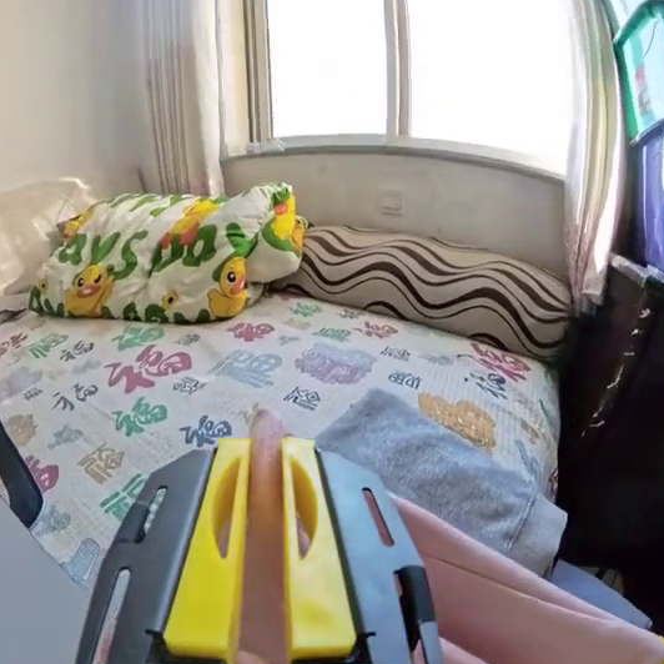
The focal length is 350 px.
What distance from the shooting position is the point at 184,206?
140.9cm

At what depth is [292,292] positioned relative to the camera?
1500 millimetres

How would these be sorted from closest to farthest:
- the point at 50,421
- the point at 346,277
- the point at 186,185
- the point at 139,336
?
the point at 50,421 < the point at 139,336 < the point at 346,277 < the point at 186,185

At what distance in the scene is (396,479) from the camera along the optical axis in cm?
50.8

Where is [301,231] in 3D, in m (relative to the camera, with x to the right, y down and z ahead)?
(-0.120, -0.437, 1.520)

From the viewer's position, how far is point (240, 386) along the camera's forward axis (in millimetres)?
813

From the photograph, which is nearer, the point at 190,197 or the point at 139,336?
the point at 139,336

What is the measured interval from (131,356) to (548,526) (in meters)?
1.090

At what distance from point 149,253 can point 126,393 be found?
2.357 feet

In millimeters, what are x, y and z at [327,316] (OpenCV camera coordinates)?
(-15, -57, 1281)

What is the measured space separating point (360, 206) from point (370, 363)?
0.998 meters

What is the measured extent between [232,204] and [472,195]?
3.177ft

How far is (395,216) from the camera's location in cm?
163.1

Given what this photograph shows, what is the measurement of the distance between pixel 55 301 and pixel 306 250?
1105 millimetres

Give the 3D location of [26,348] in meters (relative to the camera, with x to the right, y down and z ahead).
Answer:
(-1.135, -0.013, 1.005)

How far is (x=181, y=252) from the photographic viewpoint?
48.64 inches

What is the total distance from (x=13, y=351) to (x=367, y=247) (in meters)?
1.457

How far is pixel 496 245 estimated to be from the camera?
4.716 feet

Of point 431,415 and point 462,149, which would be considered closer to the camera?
point 431,415

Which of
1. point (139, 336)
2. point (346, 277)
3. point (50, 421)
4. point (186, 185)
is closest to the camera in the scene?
point (50, 421)

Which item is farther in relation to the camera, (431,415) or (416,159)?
(416,159)

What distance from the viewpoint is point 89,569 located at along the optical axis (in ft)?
1.094

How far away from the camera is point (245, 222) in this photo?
48.80 inches
